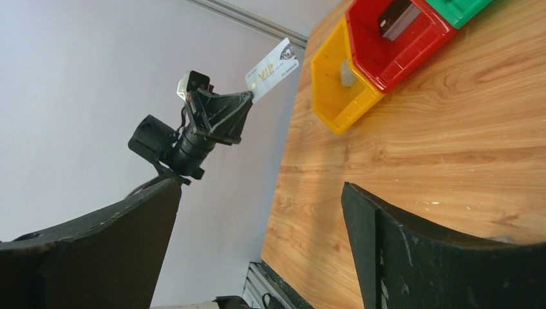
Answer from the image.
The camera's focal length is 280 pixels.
> In this picture, how far from the camera is point 296,151? Give it in m.
about 0.736 m
> What is the Euclidean distance between point 165,85 and point 437,96? Give it in m.
about 0.675 m
> How far apart, point to point, are point 296,151 and point 485,284? Give it in m.
about 0.684 m
> I'm trying to figure out if point 212,131 or point 186,259 is closer to the camera. Which?
point 212,131
> What distance is there between point 144,40 and point 212,131? Give it in m.
about 0.538 m
> Range to point 144,40? Give it in m.
about 0.769 m
> How far does point 485,284 lie from the point of view of this shot? Give it in m.
about 0.053 m
